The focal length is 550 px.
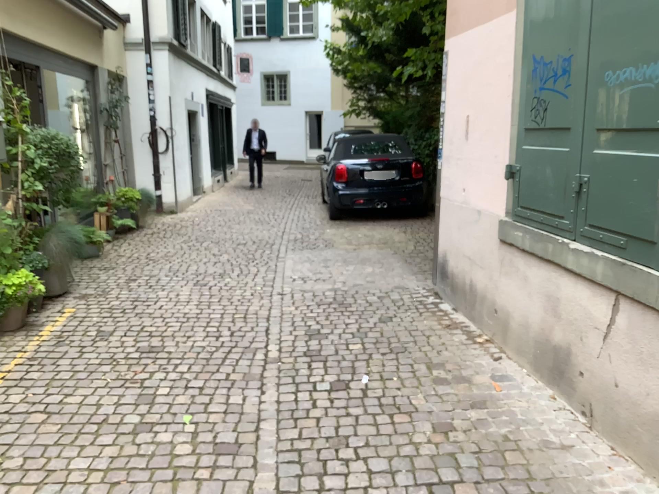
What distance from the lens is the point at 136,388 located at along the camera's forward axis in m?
3.25

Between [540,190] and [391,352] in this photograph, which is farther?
[391,352]

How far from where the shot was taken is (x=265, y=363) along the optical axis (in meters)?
3.64

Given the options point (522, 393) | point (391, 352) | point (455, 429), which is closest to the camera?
point (455, 429)

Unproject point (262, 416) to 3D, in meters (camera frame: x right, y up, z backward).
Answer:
(-0.33, -0.90, -2.93)

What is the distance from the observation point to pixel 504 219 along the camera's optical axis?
3.62 metres

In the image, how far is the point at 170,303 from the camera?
188 inches

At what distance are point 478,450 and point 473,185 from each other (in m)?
2.11

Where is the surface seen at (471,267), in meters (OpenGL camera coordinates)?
(1.12, -0.16, -4.22)

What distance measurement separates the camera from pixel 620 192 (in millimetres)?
2469

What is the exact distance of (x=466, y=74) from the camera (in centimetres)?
418

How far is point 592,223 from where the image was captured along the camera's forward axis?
2.69 meters

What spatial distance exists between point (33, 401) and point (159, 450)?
940 millimetres

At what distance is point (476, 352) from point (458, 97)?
1.98 m

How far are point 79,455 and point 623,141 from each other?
9.32 feet

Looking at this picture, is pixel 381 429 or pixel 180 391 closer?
pixel 381 429

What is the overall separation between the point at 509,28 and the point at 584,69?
2.91 ft

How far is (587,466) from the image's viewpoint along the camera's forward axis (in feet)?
8.03

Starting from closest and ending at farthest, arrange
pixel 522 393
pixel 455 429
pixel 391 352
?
pixel 455 429 < pixel 522 393 < pixel 391 352

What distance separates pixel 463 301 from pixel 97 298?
3.15 metres

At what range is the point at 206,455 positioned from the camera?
258 centimetres

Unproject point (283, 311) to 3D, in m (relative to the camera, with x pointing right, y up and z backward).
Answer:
(-0.34, -0.54, -4.67)

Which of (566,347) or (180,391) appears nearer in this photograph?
(566,347)
